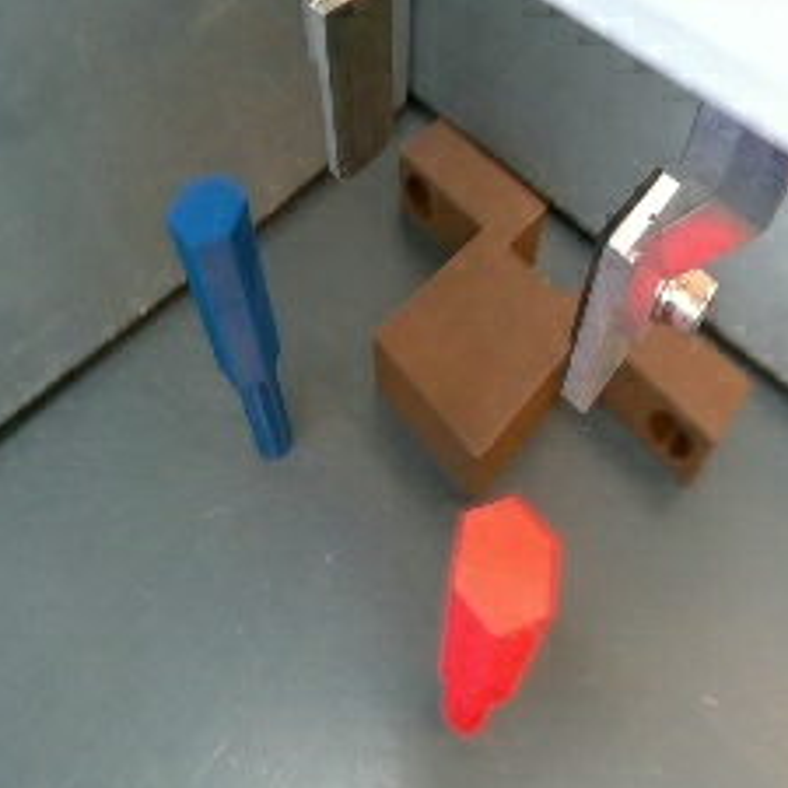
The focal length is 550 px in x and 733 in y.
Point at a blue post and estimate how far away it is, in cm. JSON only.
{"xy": [211, 229], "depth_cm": 15.3}
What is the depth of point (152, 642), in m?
0.20
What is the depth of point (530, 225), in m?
0.26
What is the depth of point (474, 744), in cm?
18.5
